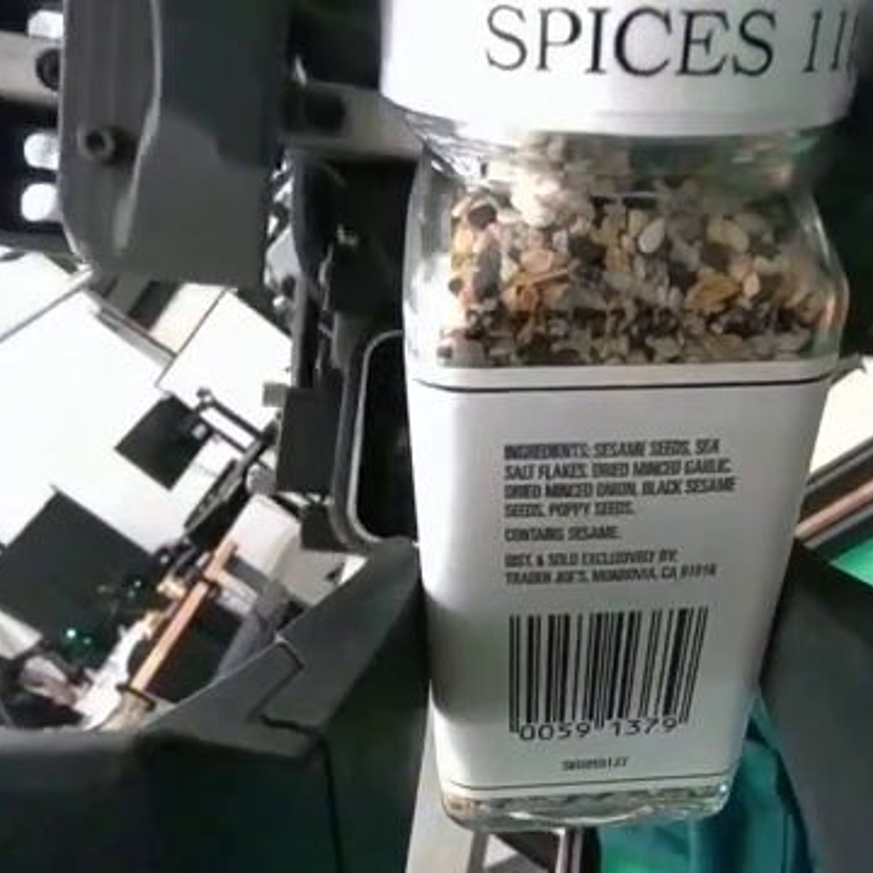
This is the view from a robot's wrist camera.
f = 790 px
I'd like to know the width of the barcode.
2 cm
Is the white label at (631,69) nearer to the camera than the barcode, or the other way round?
the white label
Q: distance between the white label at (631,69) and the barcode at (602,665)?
6 cm
